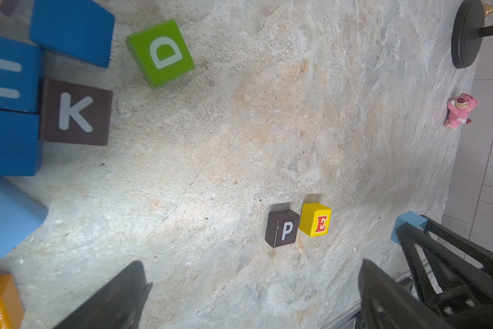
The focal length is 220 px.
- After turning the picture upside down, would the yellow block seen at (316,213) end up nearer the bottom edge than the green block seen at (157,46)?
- No.
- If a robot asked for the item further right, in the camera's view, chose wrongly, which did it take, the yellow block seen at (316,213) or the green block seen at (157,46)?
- The green block.
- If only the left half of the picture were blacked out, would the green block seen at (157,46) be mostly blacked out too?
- Yes.
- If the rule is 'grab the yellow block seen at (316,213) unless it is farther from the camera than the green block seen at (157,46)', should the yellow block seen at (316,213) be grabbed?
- No.
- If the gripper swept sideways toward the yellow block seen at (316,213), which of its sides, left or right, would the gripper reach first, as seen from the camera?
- Left.
